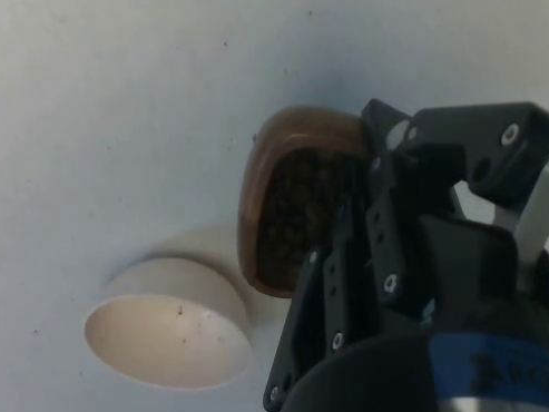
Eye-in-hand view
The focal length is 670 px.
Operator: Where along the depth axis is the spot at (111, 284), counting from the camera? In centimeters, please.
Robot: 46.4 cm
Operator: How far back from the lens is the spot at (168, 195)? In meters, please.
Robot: 0.443 m
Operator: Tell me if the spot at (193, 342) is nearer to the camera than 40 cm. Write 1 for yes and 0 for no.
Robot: 0
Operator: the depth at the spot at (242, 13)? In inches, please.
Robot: 13.5 in
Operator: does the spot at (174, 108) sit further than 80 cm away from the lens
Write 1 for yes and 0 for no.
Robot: 0
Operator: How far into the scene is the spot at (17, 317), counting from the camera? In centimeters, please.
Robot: 56.7 cm
